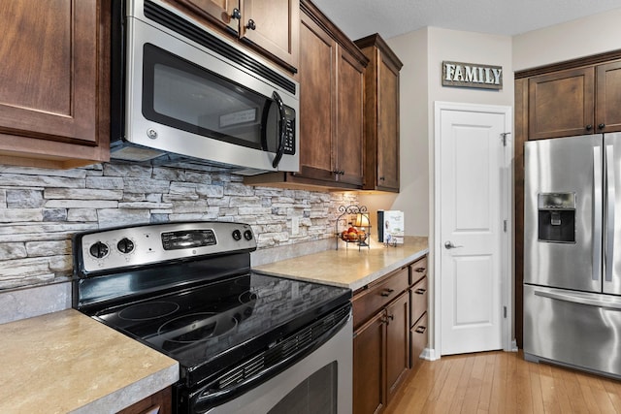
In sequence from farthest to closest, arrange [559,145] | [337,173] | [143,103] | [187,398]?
[559,145]
[337,173]
[143,103]
[187,398]

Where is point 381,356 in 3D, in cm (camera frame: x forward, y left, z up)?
(174, -38, -80)

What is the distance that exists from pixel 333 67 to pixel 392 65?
929 mm

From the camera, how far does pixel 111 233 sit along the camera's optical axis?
1114 millimetres

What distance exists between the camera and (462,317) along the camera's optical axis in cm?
273

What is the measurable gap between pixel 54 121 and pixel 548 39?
11.4ft

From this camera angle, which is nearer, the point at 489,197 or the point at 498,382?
the point at 498,382

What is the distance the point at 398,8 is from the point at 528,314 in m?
2.61

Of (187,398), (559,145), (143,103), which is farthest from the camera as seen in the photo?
(559,145)

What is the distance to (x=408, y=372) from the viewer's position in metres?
2.23

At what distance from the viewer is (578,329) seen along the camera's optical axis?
93.9 inches

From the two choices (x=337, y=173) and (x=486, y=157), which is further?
(x=486, y=157)

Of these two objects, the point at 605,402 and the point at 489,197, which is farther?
the point at 489,197

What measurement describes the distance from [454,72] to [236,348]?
2826 millimetres

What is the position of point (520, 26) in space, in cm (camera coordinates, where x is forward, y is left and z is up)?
(270, -175, 151)

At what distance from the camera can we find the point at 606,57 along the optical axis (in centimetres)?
254

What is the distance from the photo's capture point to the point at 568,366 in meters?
2.46

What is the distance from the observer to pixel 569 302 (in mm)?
2418

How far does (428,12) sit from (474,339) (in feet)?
8.84

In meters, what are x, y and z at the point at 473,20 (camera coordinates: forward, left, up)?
(2.62, -1.32, 1.51)

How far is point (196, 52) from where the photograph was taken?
1.05 m

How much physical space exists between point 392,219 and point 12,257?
7.63ft

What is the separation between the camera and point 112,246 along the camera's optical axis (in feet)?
3.61
